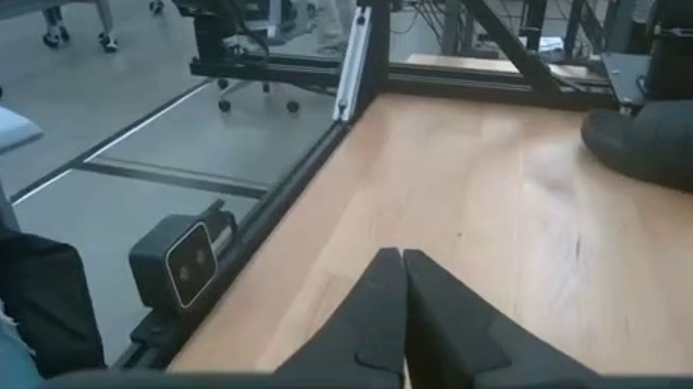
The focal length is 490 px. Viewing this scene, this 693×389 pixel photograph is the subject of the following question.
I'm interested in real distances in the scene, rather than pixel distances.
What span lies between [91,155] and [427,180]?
2.35 meters

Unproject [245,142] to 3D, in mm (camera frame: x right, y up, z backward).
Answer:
(-511, 264, -2505)

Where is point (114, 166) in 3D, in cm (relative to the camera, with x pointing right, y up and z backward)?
(-107.9, 13.0, -229.7)

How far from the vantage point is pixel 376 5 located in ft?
2.03

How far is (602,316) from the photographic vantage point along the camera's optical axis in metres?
0.31

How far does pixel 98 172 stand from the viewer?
88.81 inches

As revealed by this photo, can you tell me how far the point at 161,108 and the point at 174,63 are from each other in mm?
973

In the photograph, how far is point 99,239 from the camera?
70.89 inches

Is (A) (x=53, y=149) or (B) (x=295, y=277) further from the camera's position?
(A) (x=53, y=149)

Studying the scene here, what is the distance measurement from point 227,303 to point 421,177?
0.23 meters

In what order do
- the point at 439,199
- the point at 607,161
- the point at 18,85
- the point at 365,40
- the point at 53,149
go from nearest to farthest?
the point at 439,199, the point at 607,161, the point at 365,40, the point at 53,149, the point at 18,85

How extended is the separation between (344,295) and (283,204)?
0.13 m

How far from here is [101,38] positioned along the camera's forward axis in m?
3.99

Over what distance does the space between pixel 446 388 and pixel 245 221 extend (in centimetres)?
34.3

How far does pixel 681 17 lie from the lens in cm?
51.6

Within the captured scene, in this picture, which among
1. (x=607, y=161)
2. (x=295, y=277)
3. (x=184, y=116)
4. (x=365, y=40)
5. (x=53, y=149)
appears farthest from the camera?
(x=184, y=116)

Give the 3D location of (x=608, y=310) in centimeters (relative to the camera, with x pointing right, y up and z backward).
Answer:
(16.9, -7.5, -31.3)

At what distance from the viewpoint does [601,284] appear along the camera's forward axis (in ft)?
1.09

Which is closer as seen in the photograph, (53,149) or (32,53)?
(53,149)

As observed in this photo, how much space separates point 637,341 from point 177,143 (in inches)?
97.07

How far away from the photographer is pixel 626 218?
1.320ft

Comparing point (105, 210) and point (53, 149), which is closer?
point (105, 210)

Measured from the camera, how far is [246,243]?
1.226 ft
